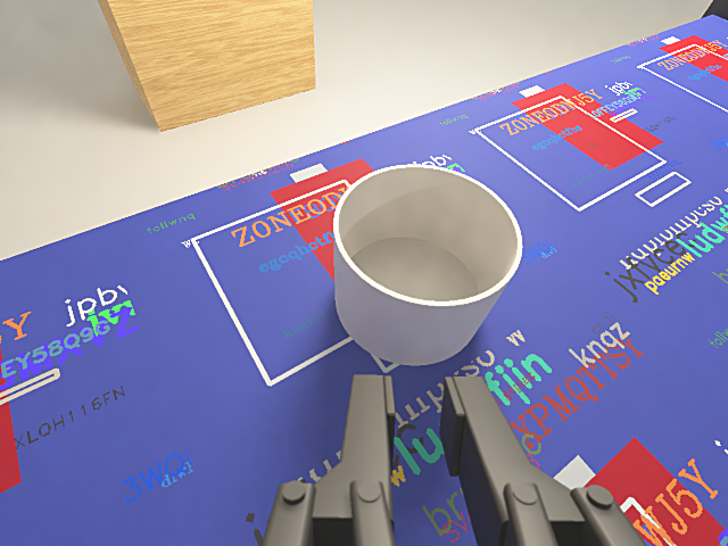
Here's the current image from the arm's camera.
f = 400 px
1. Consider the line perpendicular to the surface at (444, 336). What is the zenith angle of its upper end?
89 degrees
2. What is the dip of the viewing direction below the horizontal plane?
54 degrees
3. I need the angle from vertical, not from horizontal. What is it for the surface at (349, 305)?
1 degree
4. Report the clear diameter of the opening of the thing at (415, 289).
9.8 cm
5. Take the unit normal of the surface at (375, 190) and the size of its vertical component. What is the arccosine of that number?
90 degrees
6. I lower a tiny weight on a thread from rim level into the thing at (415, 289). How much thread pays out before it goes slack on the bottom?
6.5 cm
